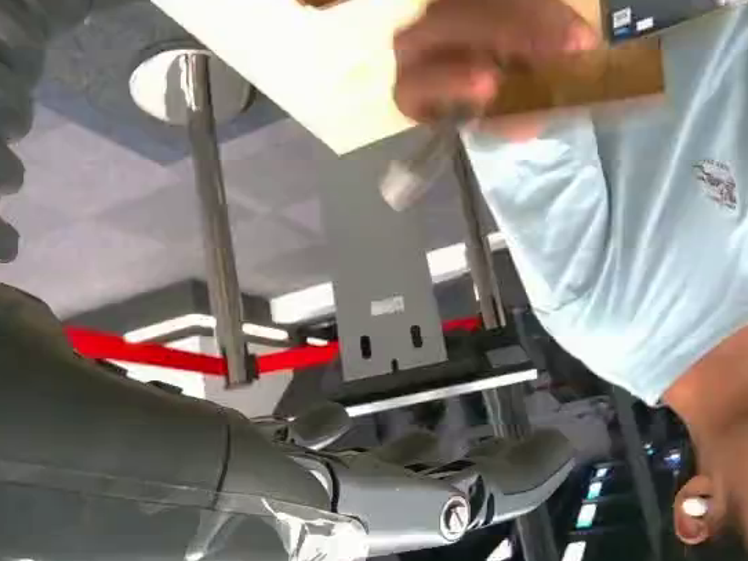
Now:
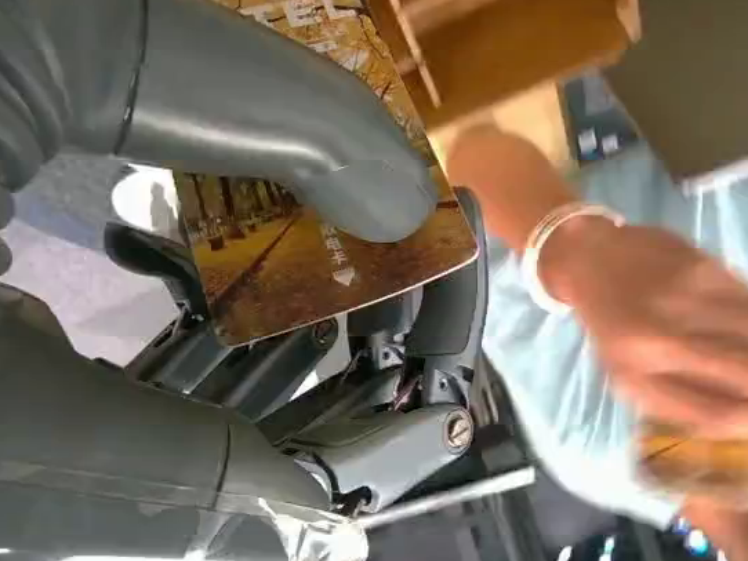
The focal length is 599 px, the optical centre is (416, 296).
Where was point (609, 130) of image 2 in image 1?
[645, 11]
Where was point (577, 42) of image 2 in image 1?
out of view
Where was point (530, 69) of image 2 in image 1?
out of view
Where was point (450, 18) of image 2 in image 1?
out of view
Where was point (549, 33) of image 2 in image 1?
out of view
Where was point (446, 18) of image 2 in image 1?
out of view
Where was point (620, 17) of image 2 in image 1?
out of view
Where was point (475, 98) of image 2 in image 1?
out of view
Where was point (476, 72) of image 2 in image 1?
out of view
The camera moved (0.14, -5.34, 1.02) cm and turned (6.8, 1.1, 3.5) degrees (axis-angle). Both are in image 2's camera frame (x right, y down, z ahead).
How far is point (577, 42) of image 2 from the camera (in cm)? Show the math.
In image 1: out of view, so can't triangulate
Estimated depth ≈ 29.6 cm
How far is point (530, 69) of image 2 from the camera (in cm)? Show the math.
In image 1: out of view, so can't triangulate
Estimated depth ≈ 29.9 cm
